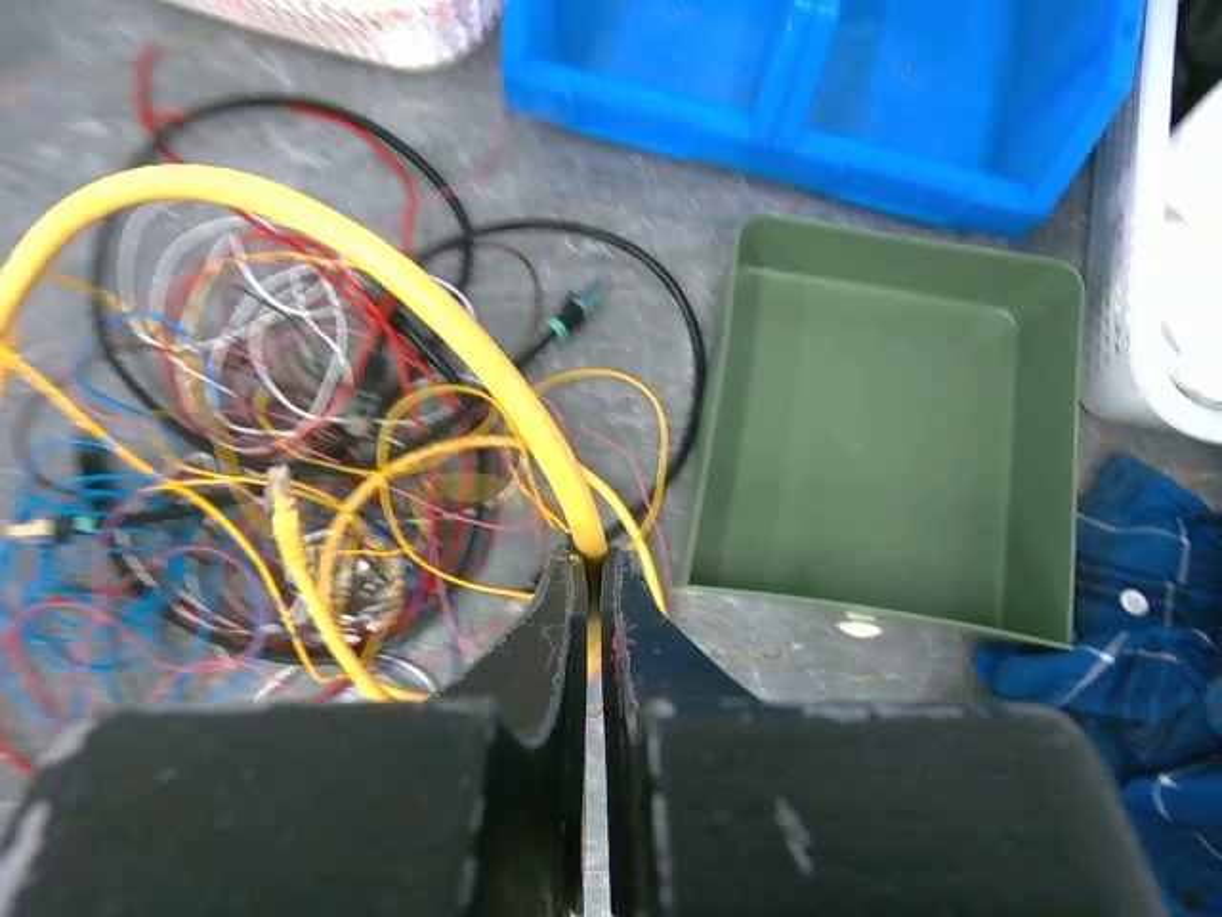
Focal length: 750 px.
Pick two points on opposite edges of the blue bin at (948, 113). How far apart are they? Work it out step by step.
Physical span: about 28.8 cm
Opposite edges: (547, 118), (1108, 118)
Span in the image = 1108 - 547 = 561 px
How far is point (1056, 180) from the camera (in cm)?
38.0
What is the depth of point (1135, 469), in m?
0.410
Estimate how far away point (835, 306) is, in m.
0.438
